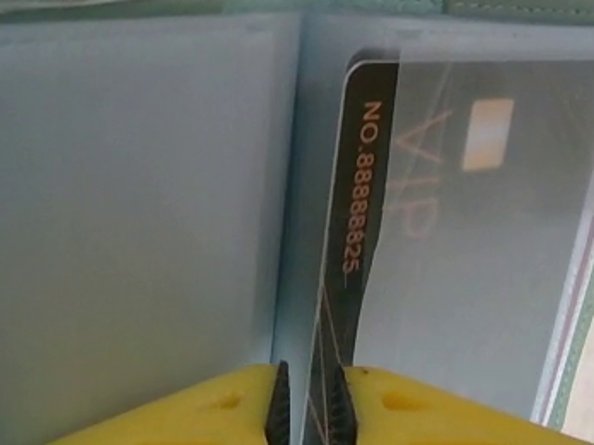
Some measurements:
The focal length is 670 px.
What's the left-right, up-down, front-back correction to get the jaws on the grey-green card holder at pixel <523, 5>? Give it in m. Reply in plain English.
Estimate: 0.037 metres to the right, 0.043 metres up and 0.048 metres forward.

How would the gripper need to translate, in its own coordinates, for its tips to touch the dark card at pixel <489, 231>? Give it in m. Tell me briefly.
0.028 metres to the right, 0.014 metres up and 0.021 metres forward.

